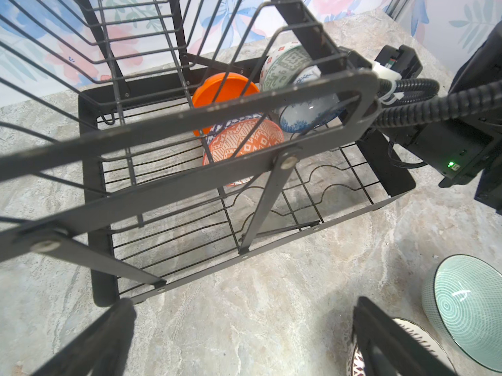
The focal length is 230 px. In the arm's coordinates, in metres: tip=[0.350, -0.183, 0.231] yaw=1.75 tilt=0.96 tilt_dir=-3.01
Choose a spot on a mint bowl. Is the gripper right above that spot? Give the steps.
Mint bowl: pixel (482, 318)
Going straight down, the gripper lands at: (229, 310)
Offset right in the image ~ 0.330 m
Offset up in the image ~ -0.011 m
Image right, in the arm's axes = (cos(yaw), sin(yaw)) = (cos(1.75), sin(1.75)) = (-0.178, 0.984)
Image up, in the arm's axes = (-sin(yaw), cos(yaw)) = (-0.984, -0.178)
Move = offset right * image right + offset up * image up = 0.330 * (-0.178, 0.984) + (-0.011) * (-0.984, -0.178) = (-0.048, 0.327) m
New position = tip + move = (0.350, -0.183) + (-0.048, 0.327) = (0.302, 0.144) m
Length of the move = sqrt((-0.048)**2 + 0.327**2) = 0.331 m
Lined up (within 0.02 m)? 0.331 >= 0.02, so no
